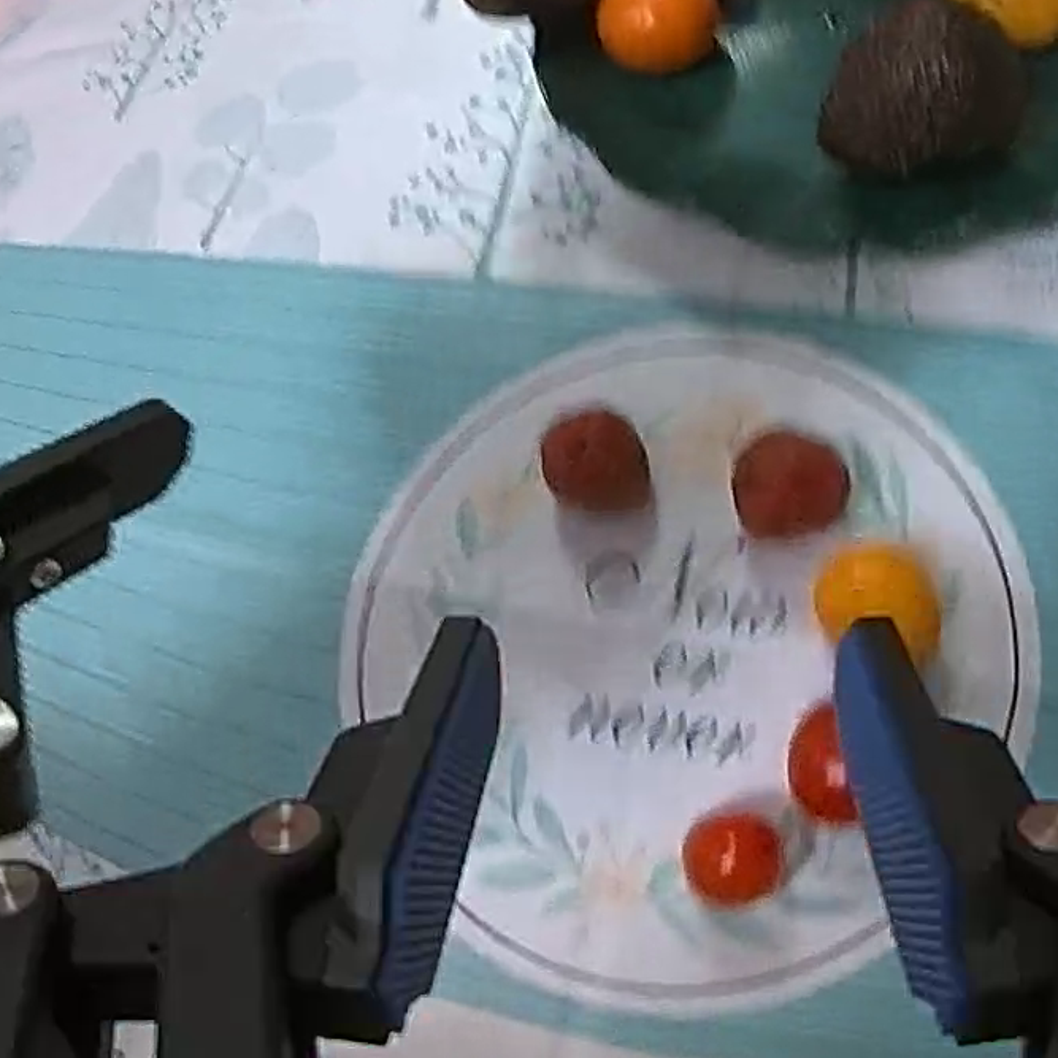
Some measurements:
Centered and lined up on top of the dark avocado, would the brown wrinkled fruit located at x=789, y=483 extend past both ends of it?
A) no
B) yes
A
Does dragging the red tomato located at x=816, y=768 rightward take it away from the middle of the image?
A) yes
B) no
A
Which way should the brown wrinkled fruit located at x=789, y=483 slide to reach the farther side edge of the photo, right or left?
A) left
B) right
A
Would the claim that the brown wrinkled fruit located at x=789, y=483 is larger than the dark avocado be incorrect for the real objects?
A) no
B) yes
B
